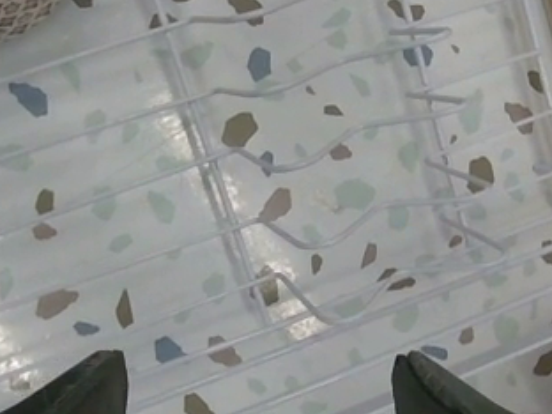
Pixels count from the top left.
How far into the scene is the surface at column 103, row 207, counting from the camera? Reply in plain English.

Roughly 0.327 m from the viewpoint.

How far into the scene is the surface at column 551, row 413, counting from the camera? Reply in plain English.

Roughly 0.387 m from the viewpoint.

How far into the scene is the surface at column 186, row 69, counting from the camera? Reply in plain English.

Roughly 0.334 m from the viewpoint.

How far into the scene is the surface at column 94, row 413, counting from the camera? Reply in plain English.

Roughly 0.117 m from the viewpoint.

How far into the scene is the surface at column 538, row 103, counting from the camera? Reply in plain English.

Roughly 0.376 m from the viewpoint.

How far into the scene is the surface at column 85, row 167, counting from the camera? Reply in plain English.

Roughly 0.325 m from the viewpoint.

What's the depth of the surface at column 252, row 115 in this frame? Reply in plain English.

The surface at column 252, row 115 sits about 0.342 m away.

